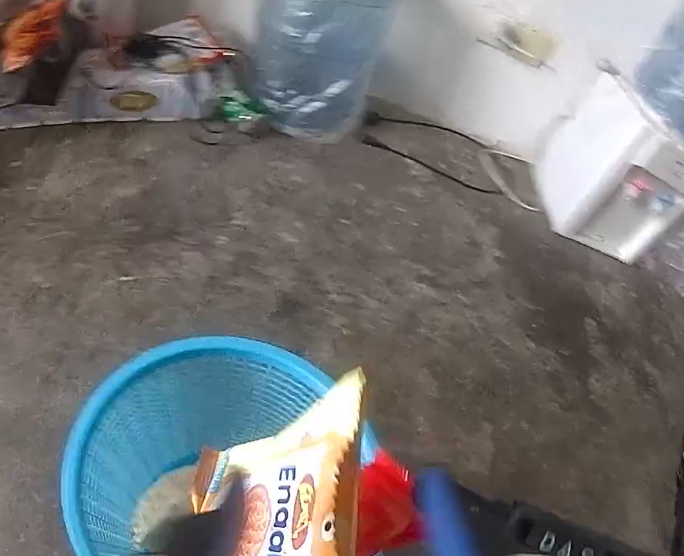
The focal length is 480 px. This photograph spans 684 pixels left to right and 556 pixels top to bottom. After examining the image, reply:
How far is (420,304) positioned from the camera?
30.19 inches

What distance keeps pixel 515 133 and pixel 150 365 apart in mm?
1077

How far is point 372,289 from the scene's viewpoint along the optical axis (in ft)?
2.481

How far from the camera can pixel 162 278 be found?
2.173 ft

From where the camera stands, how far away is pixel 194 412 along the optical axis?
428mm

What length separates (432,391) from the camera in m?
0.671

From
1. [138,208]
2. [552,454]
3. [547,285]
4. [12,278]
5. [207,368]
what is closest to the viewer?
[207,368]

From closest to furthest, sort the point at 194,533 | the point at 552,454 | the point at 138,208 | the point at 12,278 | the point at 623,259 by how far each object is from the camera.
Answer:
the point at 194,533 < the point at 12,278 < the point at 552,454 < the point at 138,208 < the point at 623,259

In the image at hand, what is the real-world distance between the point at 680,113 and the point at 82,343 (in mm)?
1133

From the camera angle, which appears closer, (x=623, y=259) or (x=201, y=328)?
(x=201, y=328)

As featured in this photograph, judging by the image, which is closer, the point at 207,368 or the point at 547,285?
the point at 207,368

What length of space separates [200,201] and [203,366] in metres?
0.449

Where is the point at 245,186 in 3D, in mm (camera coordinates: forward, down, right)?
(823, -163, -167)

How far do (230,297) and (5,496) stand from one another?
0.408 meters

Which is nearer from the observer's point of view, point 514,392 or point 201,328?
point 201,328

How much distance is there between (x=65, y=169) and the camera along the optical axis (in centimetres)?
74.4

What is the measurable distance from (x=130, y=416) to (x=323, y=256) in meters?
0.453

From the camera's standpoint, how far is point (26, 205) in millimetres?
675

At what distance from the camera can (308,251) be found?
30.25 inches

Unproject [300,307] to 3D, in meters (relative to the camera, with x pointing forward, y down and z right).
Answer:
(0.697, 0.041, -0.061)

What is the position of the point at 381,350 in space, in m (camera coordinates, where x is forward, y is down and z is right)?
(0.690, 0.105, 0.057)

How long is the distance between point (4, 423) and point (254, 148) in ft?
2.118

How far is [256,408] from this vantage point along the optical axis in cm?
43.3
